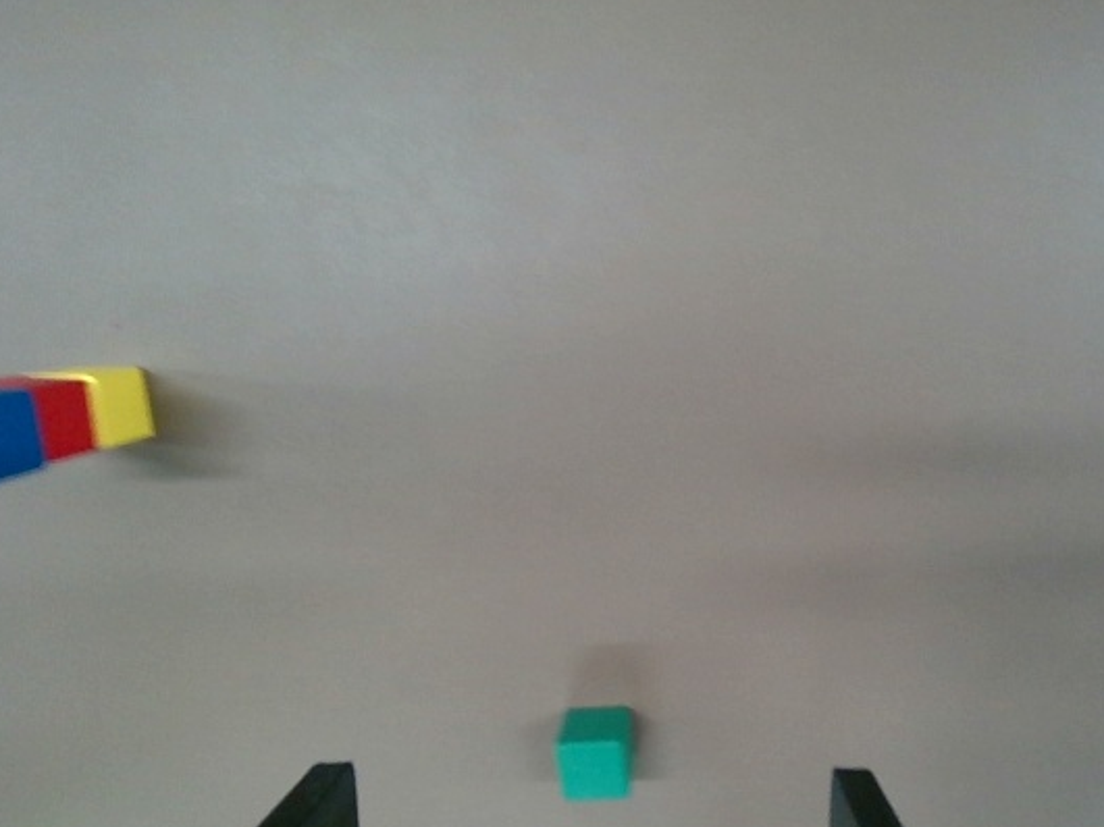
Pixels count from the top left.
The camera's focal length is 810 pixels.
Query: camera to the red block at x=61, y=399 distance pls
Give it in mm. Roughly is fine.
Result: 507
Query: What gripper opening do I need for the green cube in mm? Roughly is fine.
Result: 57
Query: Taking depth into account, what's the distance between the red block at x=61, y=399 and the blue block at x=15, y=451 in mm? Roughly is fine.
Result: 49
